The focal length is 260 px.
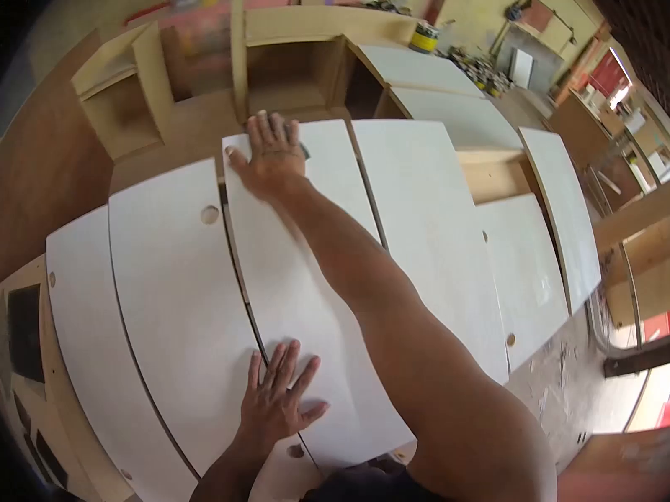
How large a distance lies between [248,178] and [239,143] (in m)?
0.106

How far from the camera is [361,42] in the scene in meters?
1.117

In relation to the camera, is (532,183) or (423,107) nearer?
(532,183)

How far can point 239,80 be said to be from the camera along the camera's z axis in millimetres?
1239

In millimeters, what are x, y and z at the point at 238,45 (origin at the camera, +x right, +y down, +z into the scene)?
(-597, -1168, 1043)

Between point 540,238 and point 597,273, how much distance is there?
1.547ft

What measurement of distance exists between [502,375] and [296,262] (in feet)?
1.765

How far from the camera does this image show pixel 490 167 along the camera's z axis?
0.621 m

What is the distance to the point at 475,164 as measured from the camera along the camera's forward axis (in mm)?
612

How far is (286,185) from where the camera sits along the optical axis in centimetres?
36.3

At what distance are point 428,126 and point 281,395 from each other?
613 mm

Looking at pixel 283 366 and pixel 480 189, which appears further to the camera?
pixel 480 189

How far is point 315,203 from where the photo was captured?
334mm

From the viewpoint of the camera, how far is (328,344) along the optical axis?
40.3 cm

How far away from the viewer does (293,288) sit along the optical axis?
0.405 meters

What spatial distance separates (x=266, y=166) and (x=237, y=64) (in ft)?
4.342

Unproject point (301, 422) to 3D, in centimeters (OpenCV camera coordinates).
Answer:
(-6.1, 27.6, 34.6)

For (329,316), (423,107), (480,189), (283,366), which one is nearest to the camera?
(283,366)

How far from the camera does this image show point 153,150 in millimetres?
1546

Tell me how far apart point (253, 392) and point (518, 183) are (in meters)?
1.121

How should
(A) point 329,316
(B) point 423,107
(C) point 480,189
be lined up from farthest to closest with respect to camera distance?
(B) point 423,107 > (C) point 480,189 > (A) point 329,316

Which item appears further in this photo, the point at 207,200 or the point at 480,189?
the point at 480,189

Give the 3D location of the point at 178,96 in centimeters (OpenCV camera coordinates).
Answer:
(-144.1, -134.5, 166.6)
